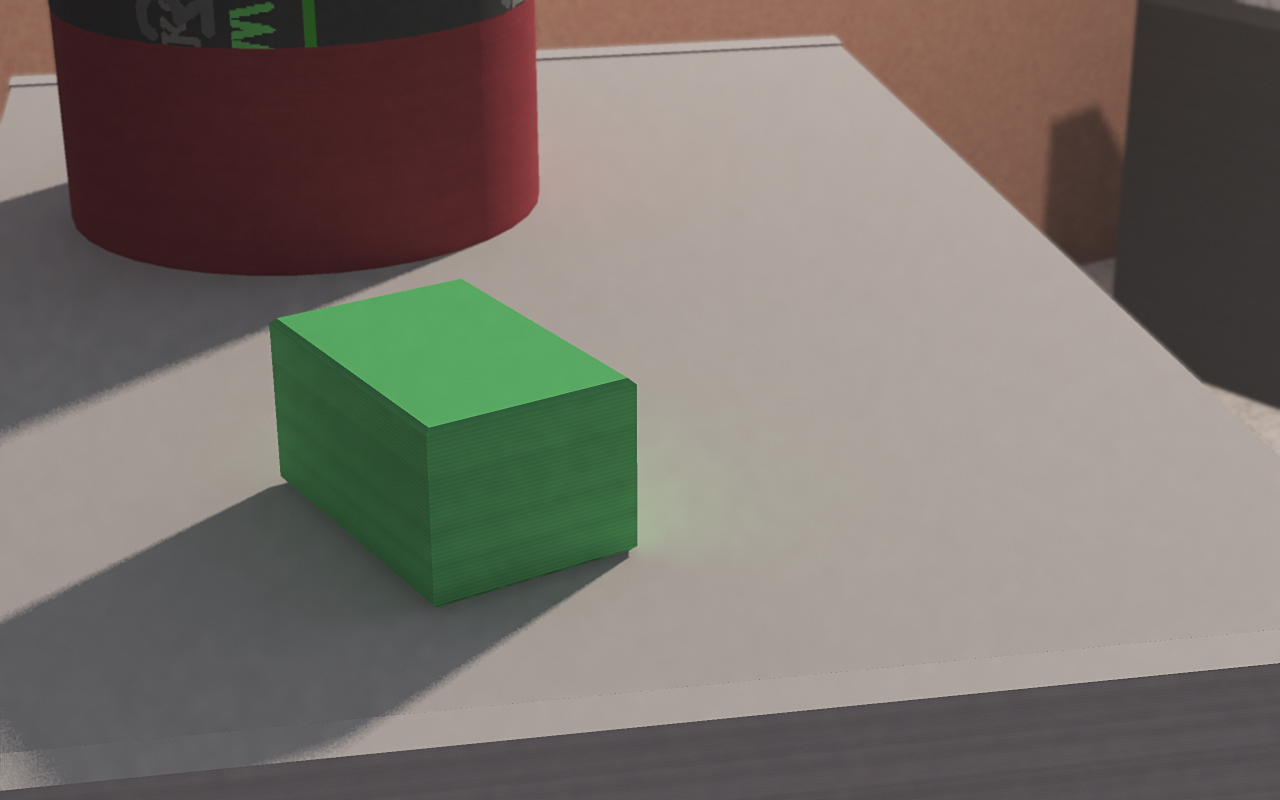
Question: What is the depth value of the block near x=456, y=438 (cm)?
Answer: Approx. 27cm.

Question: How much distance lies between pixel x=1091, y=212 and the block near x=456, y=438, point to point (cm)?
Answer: Approx. 437cm.

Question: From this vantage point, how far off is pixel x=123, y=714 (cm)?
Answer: Approx. 25cm.

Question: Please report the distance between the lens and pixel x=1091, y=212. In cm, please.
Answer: Approx. 452cm.

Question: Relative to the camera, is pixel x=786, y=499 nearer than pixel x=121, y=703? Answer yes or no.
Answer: No.

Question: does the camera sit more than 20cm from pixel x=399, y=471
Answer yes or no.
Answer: Yes.

